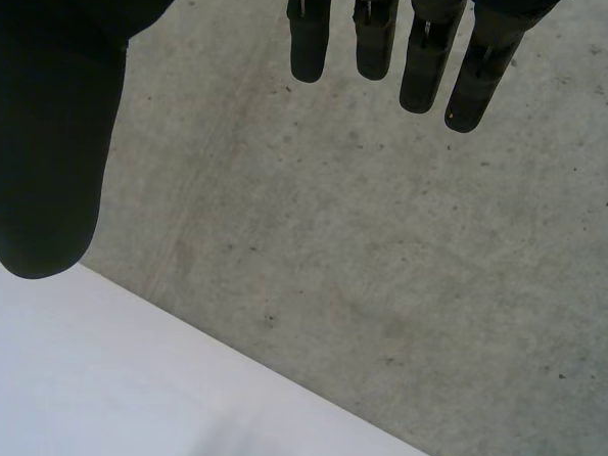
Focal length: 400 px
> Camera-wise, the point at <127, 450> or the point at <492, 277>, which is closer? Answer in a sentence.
The point at <127, 450> is nearer.
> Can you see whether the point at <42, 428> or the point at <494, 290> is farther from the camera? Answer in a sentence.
The point at <494, 290>, it's more distant.
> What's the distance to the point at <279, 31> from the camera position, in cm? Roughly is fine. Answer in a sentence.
The depth is 63 cm.
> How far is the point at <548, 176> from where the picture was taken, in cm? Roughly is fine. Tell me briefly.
59 cm.
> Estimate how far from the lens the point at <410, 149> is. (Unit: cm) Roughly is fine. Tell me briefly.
Looks like 62 cm.
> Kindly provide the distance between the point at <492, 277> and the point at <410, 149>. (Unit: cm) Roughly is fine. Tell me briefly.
Estimated: 23 cm.
